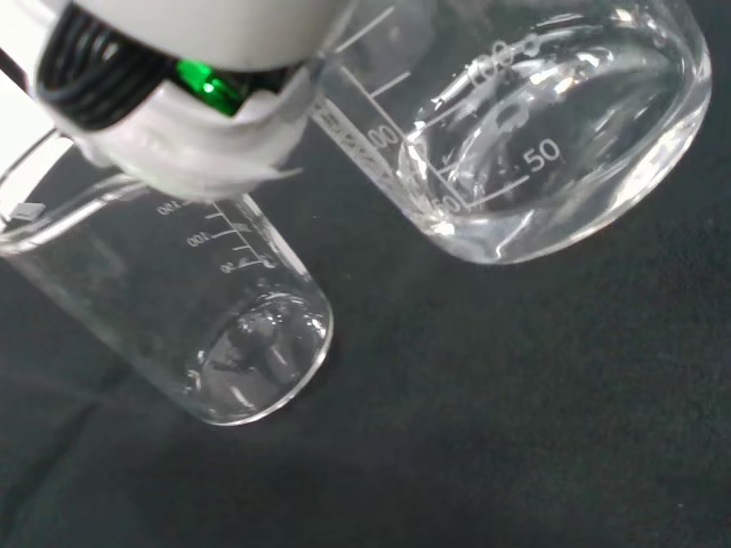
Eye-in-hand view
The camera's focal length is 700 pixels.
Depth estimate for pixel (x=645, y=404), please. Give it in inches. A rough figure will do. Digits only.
7

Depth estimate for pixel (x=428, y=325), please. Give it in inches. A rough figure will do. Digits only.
9

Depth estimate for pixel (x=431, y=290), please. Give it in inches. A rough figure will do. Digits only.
9

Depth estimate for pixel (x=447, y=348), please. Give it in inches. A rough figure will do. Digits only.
9

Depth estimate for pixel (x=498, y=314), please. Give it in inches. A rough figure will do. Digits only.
8

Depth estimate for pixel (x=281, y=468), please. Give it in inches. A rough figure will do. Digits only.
8

